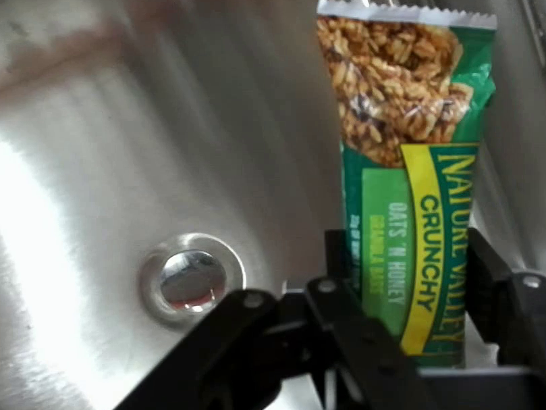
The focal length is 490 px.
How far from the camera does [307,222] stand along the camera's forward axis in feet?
1.06

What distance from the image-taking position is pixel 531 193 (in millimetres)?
251

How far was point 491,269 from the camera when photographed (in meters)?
0.13

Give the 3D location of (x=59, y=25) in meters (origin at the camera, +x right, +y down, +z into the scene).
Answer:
(-0.116, -0.099, 0.281)

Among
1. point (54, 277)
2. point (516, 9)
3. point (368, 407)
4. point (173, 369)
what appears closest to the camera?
point (368, 407)

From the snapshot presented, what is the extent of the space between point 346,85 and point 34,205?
23.8 centimetres

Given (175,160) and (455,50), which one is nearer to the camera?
(455,50)

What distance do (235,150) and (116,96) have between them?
0.248 feet

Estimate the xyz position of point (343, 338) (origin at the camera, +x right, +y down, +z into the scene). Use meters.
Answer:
(0.014, 0.026, 0.095)

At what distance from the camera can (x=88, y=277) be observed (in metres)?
0.32

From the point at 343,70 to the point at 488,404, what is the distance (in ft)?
0.29

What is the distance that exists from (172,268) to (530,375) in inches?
10.20

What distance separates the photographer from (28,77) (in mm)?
289

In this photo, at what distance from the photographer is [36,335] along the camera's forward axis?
0.32 metres

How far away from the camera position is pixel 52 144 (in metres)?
0.30

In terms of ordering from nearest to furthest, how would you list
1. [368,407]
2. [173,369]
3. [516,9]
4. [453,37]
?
[368,407]
[173,369]
[453,37]
[516,9]

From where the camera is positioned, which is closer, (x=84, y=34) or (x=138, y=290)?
(x=84, y=34)

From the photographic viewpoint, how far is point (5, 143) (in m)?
0.30

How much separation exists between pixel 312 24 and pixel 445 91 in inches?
7.21

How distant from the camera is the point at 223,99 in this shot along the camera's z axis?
302 mm

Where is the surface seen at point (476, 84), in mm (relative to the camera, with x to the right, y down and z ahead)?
(55, -32, 128)

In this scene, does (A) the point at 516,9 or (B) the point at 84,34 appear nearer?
(A) the point at 516,9

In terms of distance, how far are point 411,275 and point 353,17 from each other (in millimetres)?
73
